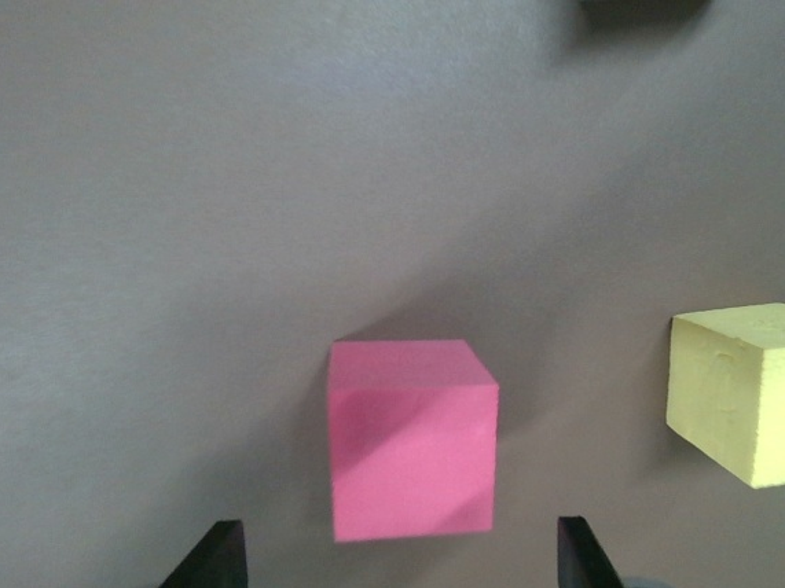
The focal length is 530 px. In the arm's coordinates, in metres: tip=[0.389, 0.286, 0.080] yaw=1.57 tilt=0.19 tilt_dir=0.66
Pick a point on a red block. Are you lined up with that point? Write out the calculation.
Red block: at (414, 437)
Where the gripper would land: (398, 487)
Error right in the picture ≈ 0.006 m
Error up in the picture ≈ 0.018 m
Picture right, in the arm's axes = (cos(yaw), sin(yaw)) = (cos(1.57), sin(1.57)) = (0.001, 1.000)
Picture up, in the arm's axes = (-sin(yaw), cos(yaw)) = (-1.000, 0.001)
Move = error right · picture right + error up · picture up = 0.006 · (0.001, 1.000) + 0.018 · (-1.000, 0.001) = (-0.018, 0.006) m
New position = tip + move = (0.389, 0.286) + (-0.018, 0.006) = (0.371, 0.292) m
Distance to move = √((-0.018)² + 0.006²) = 0.019 m
Lined up (within 0.02 m)? 0.019 < 0.02, so yes
